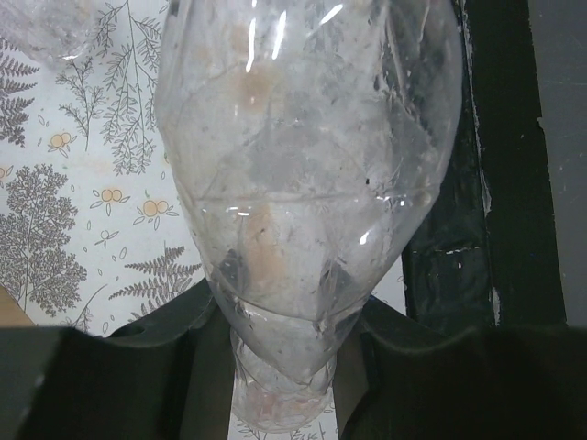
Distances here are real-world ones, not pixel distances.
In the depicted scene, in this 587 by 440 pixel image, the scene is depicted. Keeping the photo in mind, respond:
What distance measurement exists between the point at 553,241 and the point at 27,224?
1.387 ft

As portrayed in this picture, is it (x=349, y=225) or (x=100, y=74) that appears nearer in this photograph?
(x=349, y=225)

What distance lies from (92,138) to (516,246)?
0.35m

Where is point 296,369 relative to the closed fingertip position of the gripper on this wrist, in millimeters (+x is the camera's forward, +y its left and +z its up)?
(-62, -4, -18)

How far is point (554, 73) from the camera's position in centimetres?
29.4

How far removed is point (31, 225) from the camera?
0.28 metres

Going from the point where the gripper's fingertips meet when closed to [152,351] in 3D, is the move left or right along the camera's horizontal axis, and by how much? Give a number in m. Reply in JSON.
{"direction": "left", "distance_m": 0.019}

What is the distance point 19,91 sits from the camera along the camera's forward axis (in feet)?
0.95

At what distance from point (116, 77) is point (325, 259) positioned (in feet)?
0.98

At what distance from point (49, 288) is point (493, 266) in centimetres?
35.5

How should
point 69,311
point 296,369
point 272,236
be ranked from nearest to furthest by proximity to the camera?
point 272,236, point 296,369, point 69,311

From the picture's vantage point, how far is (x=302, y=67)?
0.06m

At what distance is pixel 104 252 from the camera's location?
0.28 m

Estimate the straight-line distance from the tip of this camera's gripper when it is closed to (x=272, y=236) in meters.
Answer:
0.09

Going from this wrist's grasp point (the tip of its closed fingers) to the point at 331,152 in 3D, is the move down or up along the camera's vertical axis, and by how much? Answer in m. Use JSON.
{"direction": "up", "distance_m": 0.029}

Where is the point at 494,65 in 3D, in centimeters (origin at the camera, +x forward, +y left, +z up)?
(29.3, -17.2, 13.0)

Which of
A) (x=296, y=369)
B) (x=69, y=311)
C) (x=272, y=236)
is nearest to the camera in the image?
(x=272, y=236)

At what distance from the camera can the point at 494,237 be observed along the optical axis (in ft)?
0.94

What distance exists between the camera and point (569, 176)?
289 millimetres

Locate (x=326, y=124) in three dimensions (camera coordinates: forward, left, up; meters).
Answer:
(0.056, -0.006, 0.016)

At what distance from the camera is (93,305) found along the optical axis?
0.925 ft

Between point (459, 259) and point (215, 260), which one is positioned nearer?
point (215, 260)

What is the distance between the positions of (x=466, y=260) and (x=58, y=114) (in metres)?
0.35

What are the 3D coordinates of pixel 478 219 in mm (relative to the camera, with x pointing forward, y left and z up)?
(288, -155, 3)

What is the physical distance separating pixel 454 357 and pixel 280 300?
35 millimetres

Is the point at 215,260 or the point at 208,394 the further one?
the point at 208,394

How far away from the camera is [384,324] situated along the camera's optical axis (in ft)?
0.27
